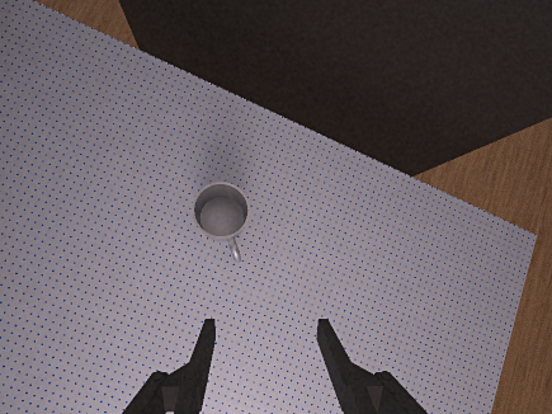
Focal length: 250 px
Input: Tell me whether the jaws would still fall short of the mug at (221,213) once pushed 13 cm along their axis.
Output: Yes
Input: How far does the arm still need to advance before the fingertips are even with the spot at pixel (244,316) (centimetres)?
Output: Roughly 19.8 cm
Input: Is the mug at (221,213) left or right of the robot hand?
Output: Left
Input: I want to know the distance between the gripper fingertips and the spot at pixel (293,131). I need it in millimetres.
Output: Roughly 366 mm
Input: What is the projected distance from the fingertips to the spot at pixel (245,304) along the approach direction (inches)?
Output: Roughly 8.1 in
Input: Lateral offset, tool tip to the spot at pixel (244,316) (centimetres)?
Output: Left: 2.2 cm
